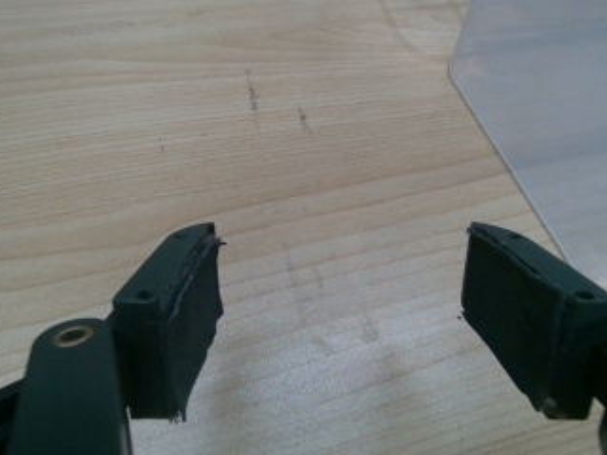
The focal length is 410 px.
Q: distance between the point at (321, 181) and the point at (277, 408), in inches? ~3.6in
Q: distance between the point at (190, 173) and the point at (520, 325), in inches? ~5.4in
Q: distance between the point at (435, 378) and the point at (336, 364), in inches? ~1.3in
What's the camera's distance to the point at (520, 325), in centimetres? ~8.0cm
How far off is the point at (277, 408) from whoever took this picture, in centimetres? ~12.7cm
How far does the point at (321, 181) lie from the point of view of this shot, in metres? ~0.176m
